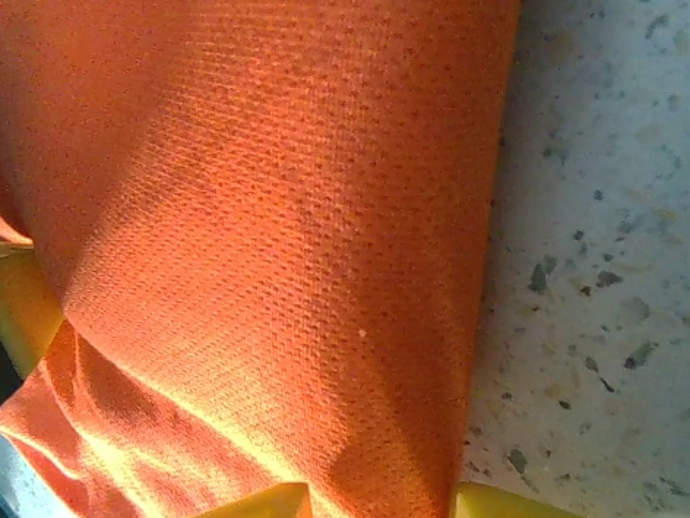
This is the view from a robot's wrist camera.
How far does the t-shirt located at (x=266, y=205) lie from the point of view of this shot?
Looks like 90 millimetres.

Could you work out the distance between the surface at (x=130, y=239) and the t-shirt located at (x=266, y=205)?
roughly 43 millimetres

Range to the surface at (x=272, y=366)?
It's about 99 millimetres away.

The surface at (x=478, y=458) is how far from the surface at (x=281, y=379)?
Best guess: 36 millimetres.

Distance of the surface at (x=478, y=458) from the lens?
Roughly 94 millimetres.

